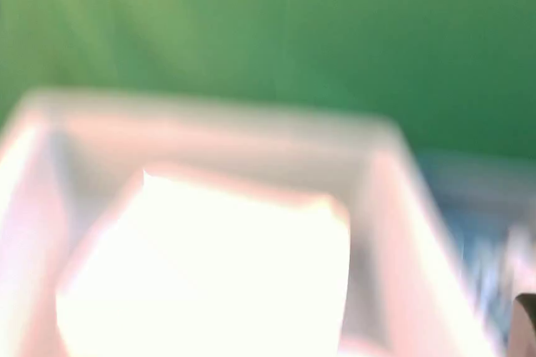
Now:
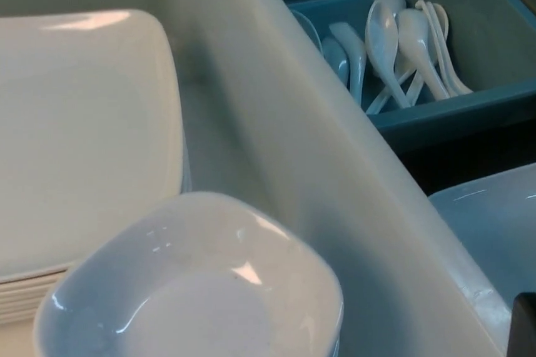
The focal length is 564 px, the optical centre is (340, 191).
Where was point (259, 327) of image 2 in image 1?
out of view
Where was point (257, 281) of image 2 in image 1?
out of view
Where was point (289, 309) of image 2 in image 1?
out of view
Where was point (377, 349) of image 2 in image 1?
out of view
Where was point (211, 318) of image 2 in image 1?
out of view
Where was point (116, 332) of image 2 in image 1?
out of view
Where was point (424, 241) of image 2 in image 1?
out of view
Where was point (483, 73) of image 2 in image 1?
out of view
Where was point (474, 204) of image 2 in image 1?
out of view
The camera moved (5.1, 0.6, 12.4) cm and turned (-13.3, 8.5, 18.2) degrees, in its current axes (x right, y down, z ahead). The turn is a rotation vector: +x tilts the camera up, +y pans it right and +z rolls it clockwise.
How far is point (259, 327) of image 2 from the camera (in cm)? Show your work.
Match in image 1: out of view, so can't triangulate
Estimated depth ~ 27.7 cm
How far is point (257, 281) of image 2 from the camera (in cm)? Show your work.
Match in image 1: out of view, so can't triangulate
Estimated depth ~ 29.0 cm
